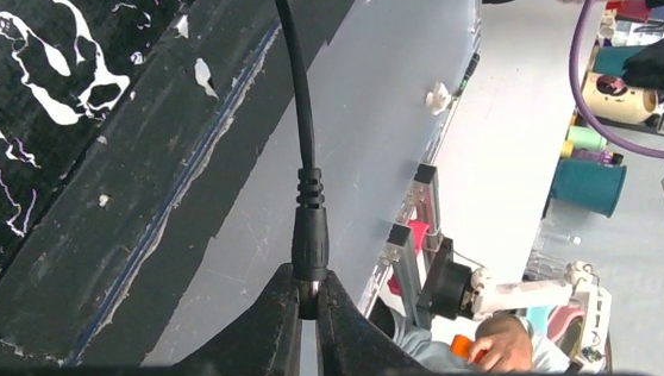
- Pixel (495, 129) is it farther from camera than pixel (309, 304)? Write 1 for yes and 0 for no.
- 1
- Pixel (211, 317) is it farther from camera than pixel (505, 149)? Write 1 for yes and 0 for no.
- 0
- Pixel (93, 98) is it farther from camera than pixel (312, 67)? Write 1 for yes and 0 for no.
- 0
- What's the depth of pixel (373, 198) in this frame (millimetres)? No need to be exact.
- Approximately 626 mm.
